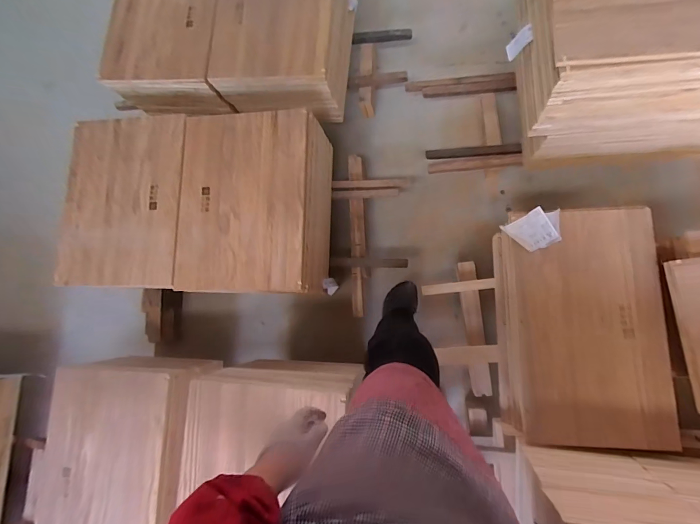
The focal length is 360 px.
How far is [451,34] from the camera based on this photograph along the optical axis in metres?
1.285

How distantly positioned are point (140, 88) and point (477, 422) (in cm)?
138.0

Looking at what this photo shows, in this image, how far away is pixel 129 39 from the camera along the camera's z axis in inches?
40.36

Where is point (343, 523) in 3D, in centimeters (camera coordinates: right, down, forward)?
(-0.4, 28.2, 39.3)

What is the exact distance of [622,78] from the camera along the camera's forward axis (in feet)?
2.012

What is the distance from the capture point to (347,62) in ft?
3.769

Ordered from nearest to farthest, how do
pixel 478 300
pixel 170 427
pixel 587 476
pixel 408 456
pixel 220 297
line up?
1. pixel 408 456
2. pixel 587 476
3. pixel 170 427
4. pixel 478 300
5. pixel 220 297

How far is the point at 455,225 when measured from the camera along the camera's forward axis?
119.9 cm

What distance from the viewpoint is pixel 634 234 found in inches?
29.28

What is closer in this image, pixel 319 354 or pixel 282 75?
pixel 282 75

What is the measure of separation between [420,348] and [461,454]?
18.6 centimetres

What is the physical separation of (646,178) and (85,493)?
1814 mm

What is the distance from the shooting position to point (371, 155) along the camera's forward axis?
4.173 ft

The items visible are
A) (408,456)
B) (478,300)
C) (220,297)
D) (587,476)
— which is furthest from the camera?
(220,297)

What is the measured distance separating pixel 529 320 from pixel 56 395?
118.6 centimetres

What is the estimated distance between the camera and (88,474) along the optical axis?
3.082 ft

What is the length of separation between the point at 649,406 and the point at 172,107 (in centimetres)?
150.4

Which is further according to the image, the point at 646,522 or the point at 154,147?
the point at 154,147

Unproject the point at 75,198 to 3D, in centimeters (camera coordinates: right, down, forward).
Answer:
(-72.7, -17.3, 100.0)

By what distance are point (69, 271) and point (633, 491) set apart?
4.308 feet

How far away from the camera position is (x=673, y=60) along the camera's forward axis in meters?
0.561

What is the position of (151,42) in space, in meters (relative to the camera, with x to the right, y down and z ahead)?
(-0.549, -0.617, 1.021)

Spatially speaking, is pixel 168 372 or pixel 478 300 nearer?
pixel 168 372
